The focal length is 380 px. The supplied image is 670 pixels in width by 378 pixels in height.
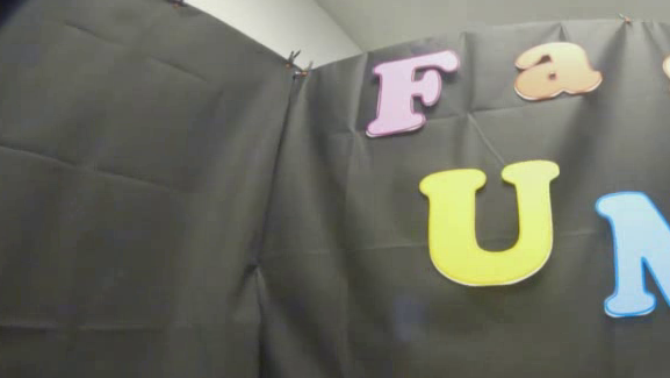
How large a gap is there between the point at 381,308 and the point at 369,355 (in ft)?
0.475

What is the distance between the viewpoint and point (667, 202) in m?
0.617

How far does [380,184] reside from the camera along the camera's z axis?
1.066m

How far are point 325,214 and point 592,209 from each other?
0.745 m

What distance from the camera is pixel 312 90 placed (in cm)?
146.6

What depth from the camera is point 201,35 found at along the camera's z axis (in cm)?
123.6

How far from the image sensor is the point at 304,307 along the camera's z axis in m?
1.024

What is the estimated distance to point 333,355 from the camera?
92.7 centimetres

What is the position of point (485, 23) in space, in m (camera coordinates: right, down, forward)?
(0.966, -1.464, 2.398)

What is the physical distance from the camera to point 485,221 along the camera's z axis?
85.1 cm

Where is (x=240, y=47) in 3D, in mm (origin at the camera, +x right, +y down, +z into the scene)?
(-424, -652, 1389)

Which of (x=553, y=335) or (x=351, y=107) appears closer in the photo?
(x=553, y=335)

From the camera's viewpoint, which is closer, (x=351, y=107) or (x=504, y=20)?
(x=351, y=107)

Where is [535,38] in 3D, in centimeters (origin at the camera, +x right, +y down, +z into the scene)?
(62.4, -64.0, 108.0)

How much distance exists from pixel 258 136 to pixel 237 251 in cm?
46.0

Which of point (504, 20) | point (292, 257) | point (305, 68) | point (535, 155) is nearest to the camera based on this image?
point (535, 155)

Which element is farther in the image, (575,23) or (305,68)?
(305,68)

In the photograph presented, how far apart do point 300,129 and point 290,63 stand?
495mm

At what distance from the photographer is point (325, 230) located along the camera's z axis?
1.088m

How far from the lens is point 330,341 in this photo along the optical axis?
946mm

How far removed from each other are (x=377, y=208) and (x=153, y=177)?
26.05 inches

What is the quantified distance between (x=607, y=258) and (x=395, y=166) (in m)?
0.643

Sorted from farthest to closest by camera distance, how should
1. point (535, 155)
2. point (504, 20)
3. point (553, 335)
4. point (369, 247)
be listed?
1. point (504, 20)
2. point (369, 247)
3. point (535, 155)
4. point (553, 335)
